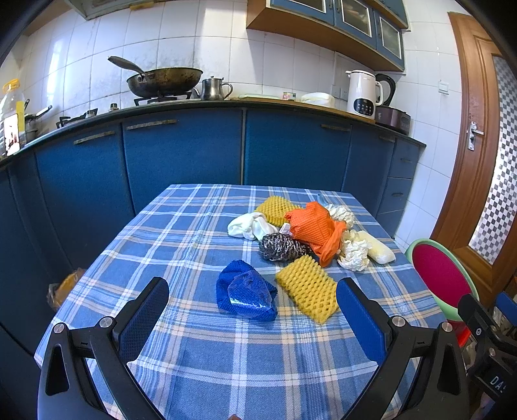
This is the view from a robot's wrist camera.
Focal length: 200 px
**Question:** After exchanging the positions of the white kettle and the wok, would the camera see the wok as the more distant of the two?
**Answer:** yes

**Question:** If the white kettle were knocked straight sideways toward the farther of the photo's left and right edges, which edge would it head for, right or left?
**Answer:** left

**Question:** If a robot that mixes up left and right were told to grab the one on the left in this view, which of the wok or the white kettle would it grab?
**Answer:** the white kettle

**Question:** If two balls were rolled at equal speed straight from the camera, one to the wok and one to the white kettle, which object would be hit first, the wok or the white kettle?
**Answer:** the wok

